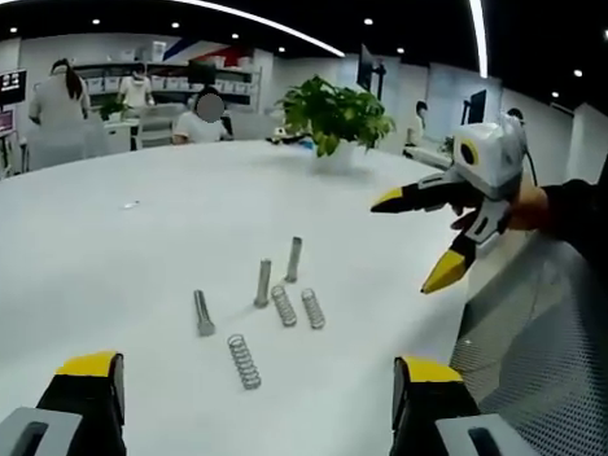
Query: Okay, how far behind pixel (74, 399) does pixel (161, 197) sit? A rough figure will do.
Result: Something like 48 cm.
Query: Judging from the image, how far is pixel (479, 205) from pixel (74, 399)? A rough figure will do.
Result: roughly 37 cm
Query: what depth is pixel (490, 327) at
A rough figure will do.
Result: I'd estimate 26 cm.
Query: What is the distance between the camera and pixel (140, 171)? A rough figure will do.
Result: Its depth is about 71 cm.
